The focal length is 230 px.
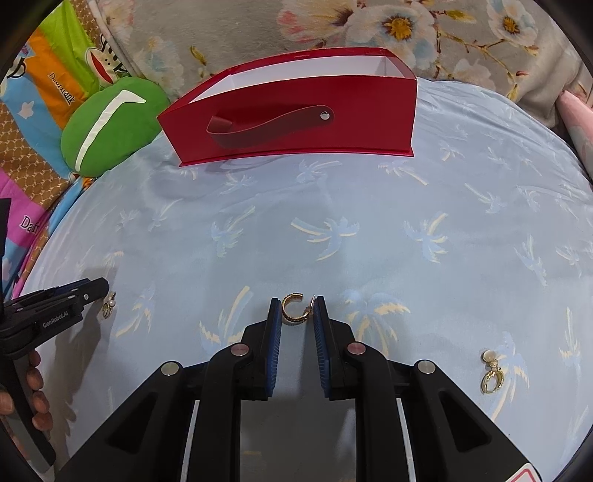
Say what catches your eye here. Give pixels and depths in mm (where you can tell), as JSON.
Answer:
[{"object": "light blue palm-print cloth", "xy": [370, 207], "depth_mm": 179}, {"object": "gold ribbed hoop earring", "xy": [292, 308]}, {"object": "strap handle", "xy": [296, 122], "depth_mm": 214}]

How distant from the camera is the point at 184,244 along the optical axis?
0.615 ft

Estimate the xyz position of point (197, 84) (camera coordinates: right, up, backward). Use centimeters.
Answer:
(-27.2, 44.5, -46.1)

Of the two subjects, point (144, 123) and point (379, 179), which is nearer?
point (379, 179)

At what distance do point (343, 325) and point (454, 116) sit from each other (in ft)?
1.394

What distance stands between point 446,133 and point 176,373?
0.388 metres

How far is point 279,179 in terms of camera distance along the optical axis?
224mm

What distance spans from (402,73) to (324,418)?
351 mm

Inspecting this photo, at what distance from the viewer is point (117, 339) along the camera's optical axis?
13.4cm

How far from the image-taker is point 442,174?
19.5 cm

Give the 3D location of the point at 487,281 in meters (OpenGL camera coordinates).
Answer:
(0.131, -0.022, -0.118)

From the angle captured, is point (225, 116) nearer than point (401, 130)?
No

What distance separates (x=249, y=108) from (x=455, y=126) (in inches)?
12.45

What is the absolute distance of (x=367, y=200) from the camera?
7.28 inches

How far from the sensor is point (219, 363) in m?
0.070

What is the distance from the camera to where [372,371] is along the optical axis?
65 millimetres

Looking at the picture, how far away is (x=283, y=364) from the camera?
11.4cm

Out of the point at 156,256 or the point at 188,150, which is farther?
the point at 188,150
